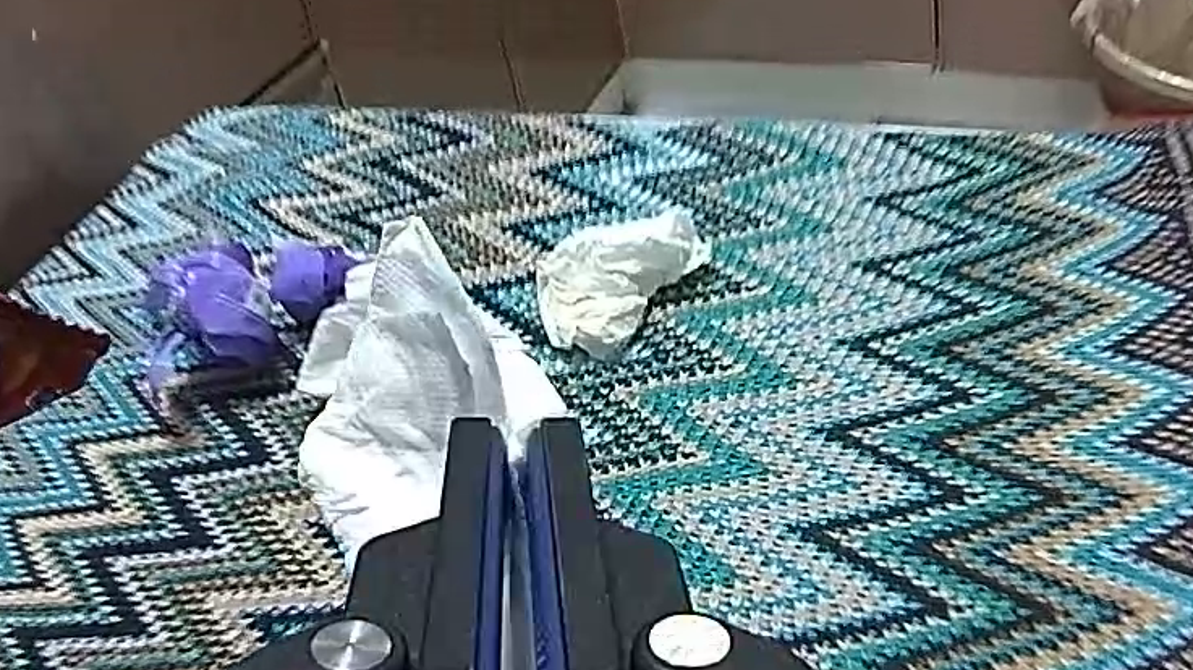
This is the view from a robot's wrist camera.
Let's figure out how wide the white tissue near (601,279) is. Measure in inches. 1.5 inches
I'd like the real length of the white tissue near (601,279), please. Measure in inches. 2.7 inches
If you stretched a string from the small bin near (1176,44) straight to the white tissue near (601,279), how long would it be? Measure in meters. 0.903 meters
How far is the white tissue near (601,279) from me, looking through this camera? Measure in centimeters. 37.7 centimeters
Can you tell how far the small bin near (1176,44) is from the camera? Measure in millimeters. 912 millimeters
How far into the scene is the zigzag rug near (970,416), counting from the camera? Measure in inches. 11.9 inches
